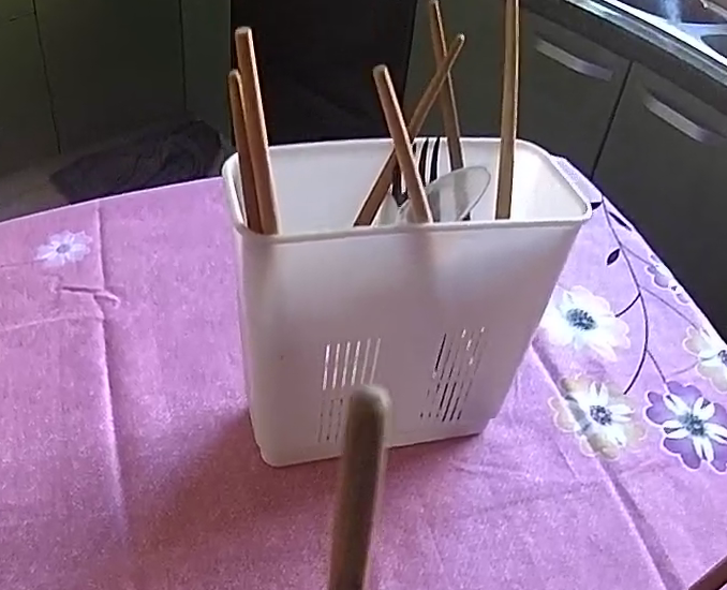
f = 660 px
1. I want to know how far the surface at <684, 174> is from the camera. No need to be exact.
79 cm.
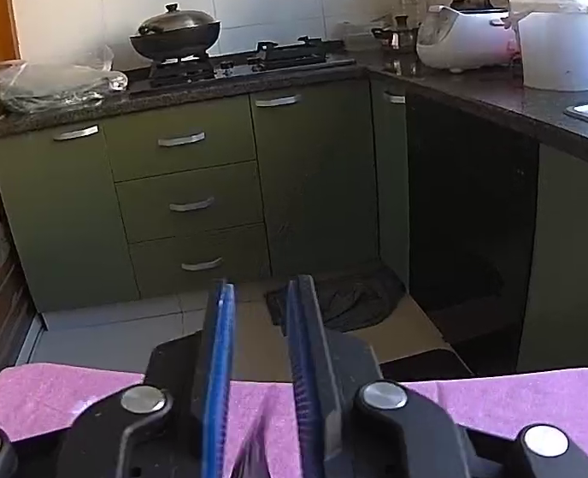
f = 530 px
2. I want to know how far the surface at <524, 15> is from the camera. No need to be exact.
102 cm.
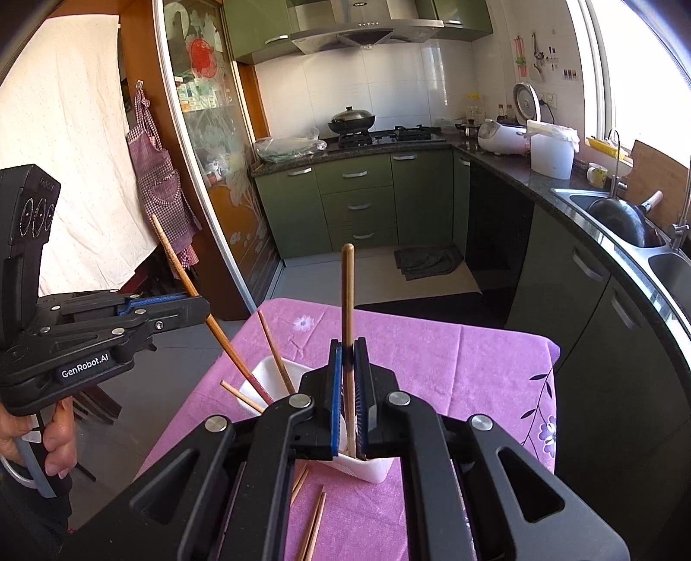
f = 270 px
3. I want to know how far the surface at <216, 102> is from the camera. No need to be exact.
114 cm.
